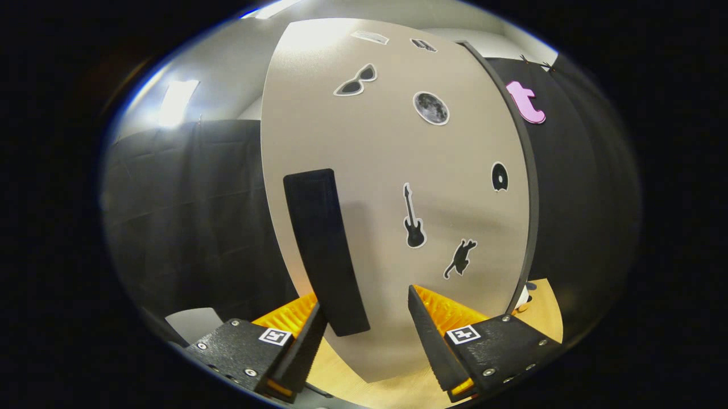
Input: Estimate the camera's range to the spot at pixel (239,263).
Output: about 63.0 cm
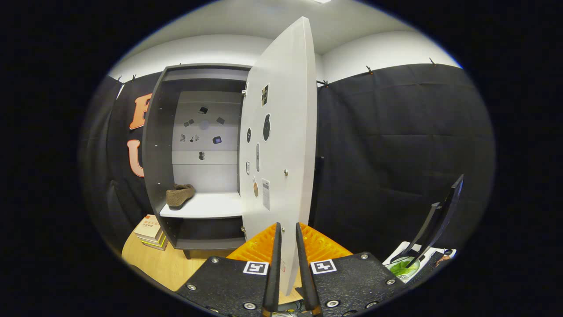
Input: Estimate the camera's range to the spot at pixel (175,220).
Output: about 49.9 cm
